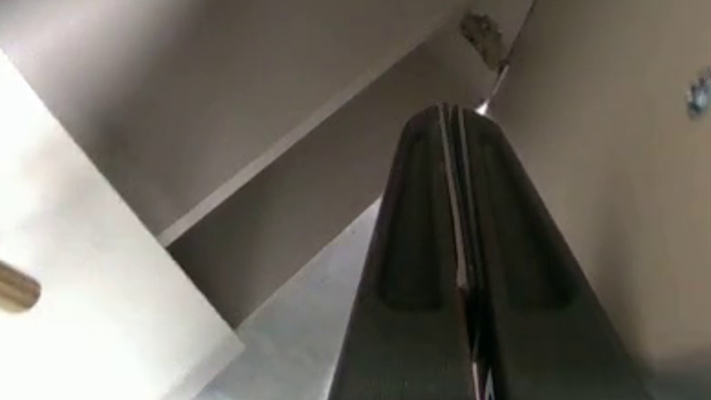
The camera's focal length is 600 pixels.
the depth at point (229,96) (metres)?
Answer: The camera is 0.392 m from point (229,96).
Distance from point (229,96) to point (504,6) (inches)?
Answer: About 12.6 in.
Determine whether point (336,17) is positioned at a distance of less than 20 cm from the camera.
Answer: No.
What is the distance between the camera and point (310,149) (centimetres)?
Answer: The camera is 70.4 cm from point (310,149).
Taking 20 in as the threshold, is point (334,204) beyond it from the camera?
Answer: Yes.
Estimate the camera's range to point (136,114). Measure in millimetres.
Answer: It's roughly 384 mm from the lens.
